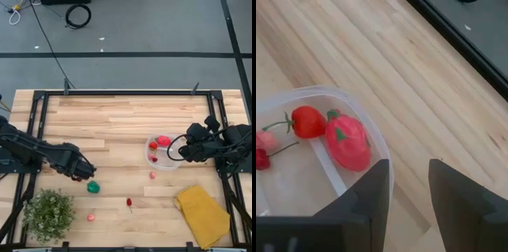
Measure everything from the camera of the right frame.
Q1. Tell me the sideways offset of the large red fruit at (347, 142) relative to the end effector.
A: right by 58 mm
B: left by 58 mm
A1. B: left by 58 mm

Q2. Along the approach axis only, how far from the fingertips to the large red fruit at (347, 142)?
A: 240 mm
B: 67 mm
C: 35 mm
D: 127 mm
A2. D: 127 mm

